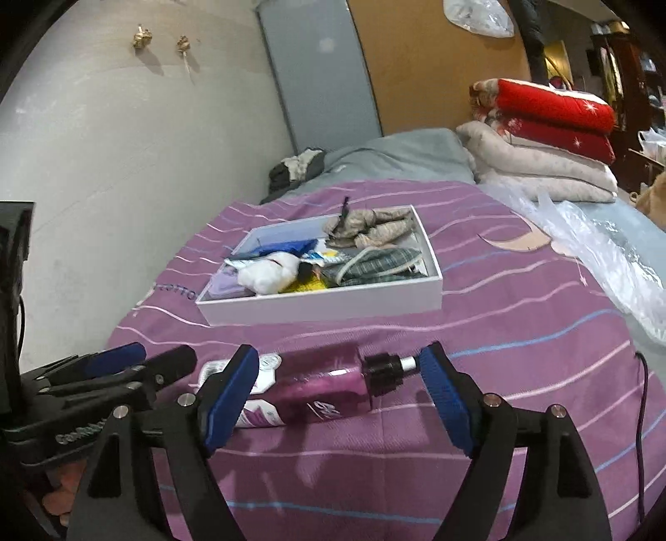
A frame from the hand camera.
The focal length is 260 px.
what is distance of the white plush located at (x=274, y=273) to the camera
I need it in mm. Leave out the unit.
247
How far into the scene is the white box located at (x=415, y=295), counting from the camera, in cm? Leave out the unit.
21.9
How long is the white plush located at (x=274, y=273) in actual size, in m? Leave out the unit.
0.065
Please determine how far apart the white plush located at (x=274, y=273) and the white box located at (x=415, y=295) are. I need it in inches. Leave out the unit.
5.4
